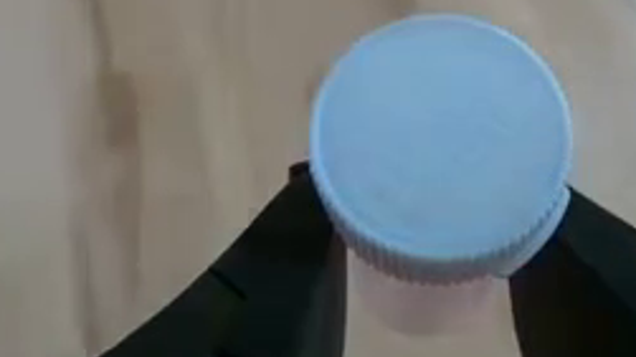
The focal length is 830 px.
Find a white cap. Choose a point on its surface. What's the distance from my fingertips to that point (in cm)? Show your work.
Where the fingertips would meet: pixel (444, 207), depth ≈ 10.9 cm
White cap: pixel (439, 135), depth ≈ 8.0 cm
Ahead = object depth - fingertip depth = 8.0 - 10.9 = -2.9 cm
Right of the fingertips ≈ -0.3 cm
Down from the fingertips ≈ -1.2 cm
Distance = sqrt(ahead^2 + right^2 + down^2) = sqrt((-2.9)^2 + (-0.3)^2 + (-1.2)^2) = 3.2 cm
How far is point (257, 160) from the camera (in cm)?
26.1
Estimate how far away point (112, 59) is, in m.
0.28
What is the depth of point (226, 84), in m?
0.28
